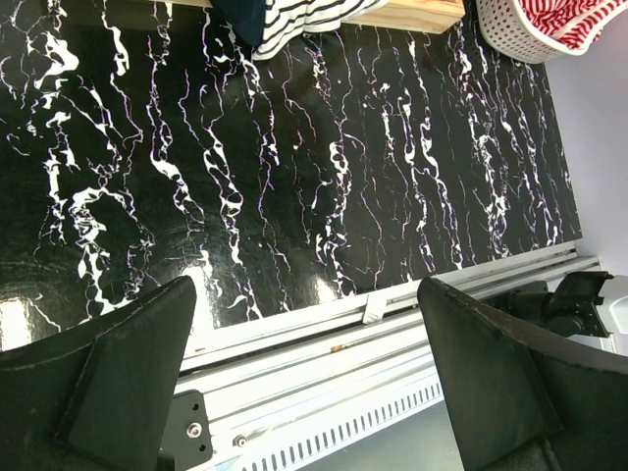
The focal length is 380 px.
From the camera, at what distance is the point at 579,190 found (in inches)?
30.91

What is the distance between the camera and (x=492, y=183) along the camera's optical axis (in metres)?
0.655

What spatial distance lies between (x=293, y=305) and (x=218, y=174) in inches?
6.79

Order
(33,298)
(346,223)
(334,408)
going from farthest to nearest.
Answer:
1. (346,223)
2. (334,408)
3. (33,298)

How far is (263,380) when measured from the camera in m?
0.417

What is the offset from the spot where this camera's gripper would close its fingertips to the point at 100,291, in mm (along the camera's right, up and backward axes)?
(-199, -30, -205)

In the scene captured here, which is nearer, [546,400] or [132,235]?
[546,400]

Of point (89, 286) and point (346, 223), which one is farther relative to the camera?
point (346, 223)

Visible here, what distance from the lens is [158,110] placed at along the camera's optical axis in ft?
1.317

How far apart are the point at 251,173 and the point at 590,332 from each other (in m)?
0.485

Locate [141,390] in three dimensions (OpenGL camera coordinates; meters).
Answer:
(-0.047, -0.040, -0.101)

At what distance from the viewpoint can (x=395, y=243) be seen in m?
0.534

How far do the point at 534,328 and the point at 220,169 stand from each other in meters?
0.381

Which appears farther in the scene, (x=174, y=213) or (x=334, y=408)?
(x=334, y=408)

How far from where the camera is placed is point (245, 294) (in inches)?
16.57

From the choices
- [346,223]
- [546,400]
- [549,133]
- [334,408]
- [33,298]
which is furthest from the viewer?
[549,133]

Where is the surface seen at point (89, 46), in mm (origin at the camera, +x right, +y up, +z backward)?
(-226, 192, -378)

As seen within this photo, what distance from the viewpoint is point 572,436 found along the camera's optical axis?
67mm

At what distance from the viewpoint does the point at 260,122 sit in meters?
0.458

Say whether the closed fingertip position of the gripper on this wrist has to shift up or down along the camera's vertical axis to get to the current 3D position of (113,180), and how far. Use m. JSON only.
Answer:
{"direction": "up", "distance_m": 0.077}

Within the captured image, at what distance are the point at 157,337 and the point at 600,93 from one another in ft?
3.018

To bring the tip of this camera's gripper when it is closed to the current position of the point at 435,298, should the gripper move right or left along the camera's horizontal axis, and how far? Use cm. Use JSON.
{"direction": "right", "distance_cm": 4.5}

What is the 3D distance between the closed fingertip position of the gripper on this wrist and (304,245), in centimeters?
31.6

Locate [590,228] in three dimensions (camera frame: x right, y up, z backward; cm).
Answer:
(56.8, 2.3, -78.2)

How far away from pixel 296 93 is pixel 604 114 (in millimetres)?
636

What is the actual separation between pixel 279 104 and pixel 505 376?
1.452 ft

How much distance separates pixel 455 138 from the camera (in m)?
0.625
